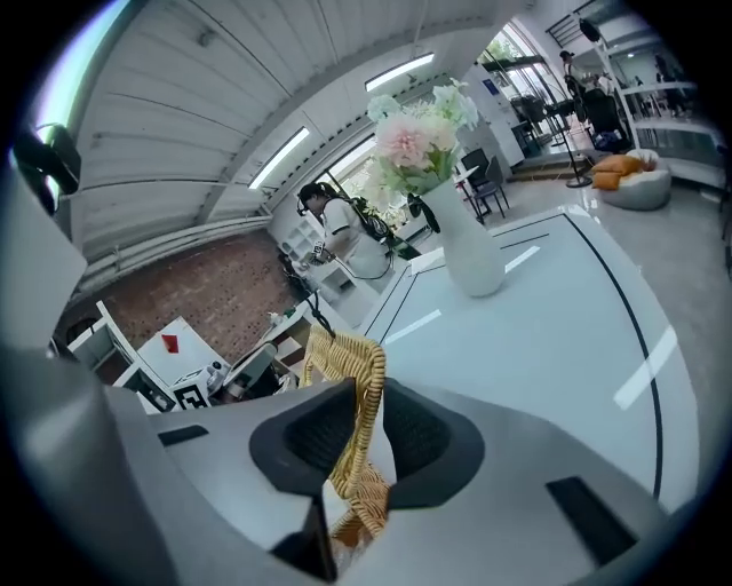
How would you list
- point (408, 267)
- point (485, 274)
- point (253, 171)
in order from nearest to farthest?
point (485, 274) → point (408, 267) → point (253, 171)

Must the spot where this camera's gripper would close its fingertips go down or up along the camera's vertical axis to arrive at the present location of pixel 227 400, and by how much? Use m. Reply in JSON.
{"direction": "down", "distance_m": 0.112}

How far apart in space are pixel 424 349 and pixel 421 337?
0.111 ft

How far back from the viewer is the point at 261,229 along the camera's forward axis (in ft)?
12.437

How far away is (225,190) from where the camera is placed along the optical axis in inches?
73.76

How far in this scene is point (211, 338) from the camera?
1.708 m

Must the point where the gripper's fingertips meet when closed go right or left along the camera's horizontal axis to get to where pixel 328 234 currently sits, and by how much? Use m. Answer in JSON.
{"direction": "left", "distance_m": 0.293}

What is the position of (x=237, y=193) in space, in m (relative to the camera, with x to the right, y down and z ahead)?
(-2.404, -1.832, 2.422)

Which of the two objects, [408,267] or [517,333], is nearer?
[517,333]

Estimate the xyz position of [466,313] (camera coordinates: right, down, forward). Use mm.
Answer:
(176, 34, 288)

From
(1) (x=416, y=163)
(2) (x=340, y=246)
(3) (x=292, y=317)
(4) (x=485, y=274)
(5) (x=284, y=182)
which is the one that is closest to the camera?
(1) (x=416, y=163)

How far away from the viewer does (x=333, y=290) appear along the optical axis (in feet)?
13.325

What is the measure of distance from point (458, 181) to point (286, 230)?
378.2cm

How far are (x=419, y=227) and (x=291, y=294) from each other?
3.372 meters

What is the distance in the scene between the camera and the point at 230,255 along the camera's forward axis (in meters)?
2.627

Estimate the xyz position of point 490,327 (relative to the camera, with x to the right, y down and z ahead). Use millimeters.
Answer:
(186, 52, 231)

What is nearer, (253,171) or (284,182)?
(253,171)

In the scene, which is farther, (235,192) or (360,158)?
(360,158)

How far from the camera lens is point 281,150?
1.845 m

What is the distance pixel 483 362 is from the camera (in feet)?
0.655

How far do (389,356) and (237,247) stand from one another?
3.801m

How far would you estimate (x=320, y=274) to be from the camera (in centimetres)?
387.6

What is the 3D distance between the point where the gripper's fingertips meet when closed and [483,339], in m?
0.214

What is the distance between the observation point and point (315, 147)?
291.2 centimetres

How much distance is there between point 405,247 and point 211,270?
9.593 ft

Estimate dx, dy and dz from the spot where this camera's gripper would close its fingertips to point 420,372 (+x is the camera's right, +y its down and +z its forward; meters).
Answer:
(0.089, 0.073, 0.150)

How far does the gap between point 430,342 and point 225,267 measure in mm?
3399
